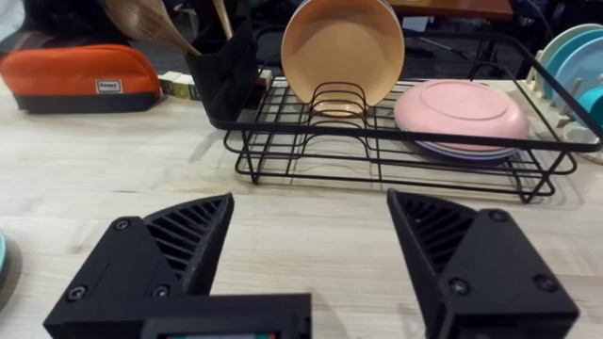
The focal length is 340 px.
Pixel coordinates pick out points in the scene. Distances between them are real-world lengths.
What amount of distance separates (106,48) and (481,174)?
1.841ft

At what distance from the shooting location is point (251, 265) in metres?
0.335

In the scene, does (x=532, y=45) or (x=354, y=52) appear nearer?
(x=354, y=52)

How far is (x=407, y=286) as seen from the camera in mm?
315

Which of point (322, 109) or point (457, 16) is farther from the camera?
point (457, 16)

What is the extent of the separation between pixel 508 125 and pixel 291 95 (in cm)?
32.8

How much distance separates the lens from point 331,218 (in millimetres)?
379

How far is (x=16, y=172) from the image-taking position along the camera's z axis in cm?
44.6

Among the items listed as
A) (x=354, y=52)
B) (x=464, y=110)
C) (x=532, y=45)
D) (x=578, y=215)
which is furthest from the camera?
(x=532, y=45)

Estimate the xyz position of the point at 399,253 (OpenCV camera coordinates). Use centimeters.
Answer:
(9.4, 8.9, 34.3)

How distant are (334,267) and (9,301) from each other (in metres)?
0.295

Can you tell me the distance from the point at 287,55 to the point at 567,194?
1.325 feet

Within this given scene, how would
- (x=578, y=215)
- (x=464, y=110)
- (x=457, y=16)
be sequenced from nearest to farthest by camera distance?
(x=578, y=215), (x=464, y=110), (x=457, y=16)

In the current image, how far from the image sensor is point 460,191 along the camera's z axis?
0.411m

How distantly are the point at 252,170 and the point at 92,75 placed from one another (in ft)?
1.042

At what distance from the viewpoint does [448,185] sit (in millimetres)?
420

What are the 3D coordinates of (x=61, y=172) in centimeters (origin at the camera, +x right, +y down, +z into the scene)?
(-31.5, 1.1, 44.5)

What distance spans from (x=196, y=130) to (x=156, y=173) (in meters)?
0.102

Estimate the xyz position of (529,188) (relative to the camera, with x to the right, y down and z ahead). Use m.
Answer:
(0.267, 0.029, 0.411)

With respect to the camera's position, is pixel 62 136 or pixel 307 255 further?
pixel 62 136

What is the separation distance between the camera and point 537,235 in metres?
0.358

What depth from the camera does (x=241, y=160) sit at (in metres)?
0.459

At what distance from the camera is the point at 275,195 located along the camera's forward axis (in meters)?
0.408
